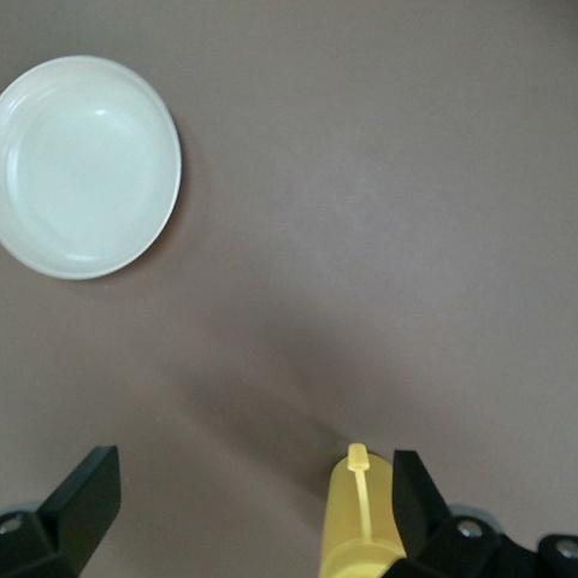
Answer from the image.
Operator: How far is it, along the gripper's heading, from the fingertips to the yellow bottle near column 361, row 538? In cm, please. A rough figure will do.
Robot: Approximately 9 cm
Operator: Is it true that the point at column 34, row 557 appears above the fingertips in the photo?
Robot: No
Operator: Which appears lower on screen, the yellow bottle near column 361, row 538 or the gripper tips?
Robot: The yellow bottle near column 361, row 538
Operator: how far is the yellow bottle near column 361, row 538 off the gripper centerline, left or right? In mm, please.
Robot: 51 mm to the right
